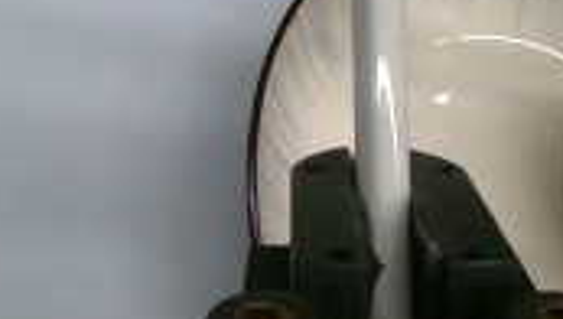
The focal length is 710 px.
Say the depth of the thin white stick near (382, 66). [cm] Number only. 9.9
What is the depth value of the spot at pixel (307, 92)? [cm] Number only. 16.6
Judge whether the spot at pixel (268, 118) lies more than 32 cm away from the camera. (Y/N) N
How much farther from the camera is the spot at pixel (411, 1) than the spot at pixel (395, 157)? [cm] Number only. 9.4
Estimate the camera's range to the spot at pixel (558, 138). [cm] Number only. 20.0
What's the camera depth reading for the spot at pixel (450, 304)? [cm] Number only. 7.7
